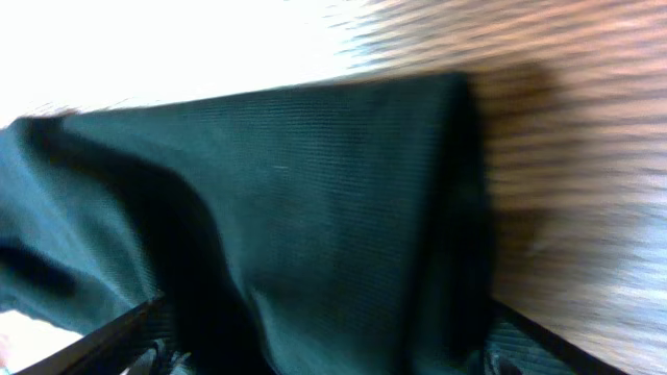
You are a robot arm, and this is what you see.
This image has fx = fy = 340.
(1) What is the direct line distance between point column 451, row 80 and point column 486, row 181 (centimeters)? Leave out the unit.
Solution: 2.5
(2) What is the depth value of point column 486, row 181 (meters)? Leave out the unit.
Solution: 0.080
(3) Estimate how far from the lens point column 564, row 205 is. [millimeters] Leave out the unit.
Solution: 74
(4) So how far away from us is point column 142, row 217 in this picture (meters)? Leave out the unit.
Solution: 0.125
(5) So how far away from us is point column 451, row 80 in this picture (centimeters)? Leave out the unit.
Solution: 7.2
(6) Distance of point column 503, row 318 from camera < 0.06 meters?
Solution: no
